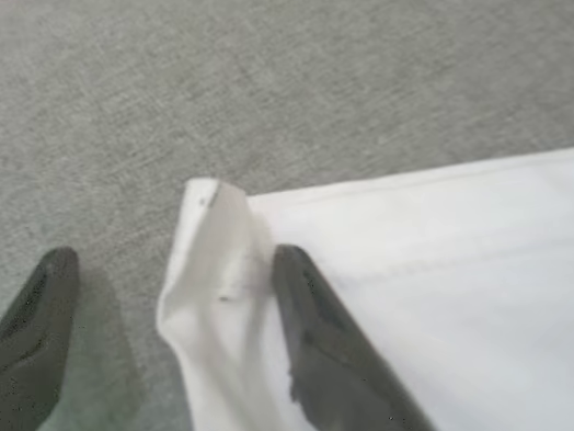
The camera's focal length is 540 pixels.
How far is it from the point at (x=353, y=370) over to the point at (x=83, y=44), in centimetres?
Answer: 10.0 cm
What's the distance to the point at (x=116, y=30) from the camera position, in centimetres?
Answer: 12.9 cm
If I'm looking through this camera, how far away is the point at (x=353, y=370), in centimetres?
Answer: 7.8 cm
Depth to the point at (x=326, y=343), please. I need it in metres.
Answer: 0.082 m
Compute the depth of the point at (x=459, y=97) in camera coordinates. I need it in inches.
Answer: 4.7 in
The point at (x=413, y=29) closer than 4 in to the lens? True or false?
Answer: false
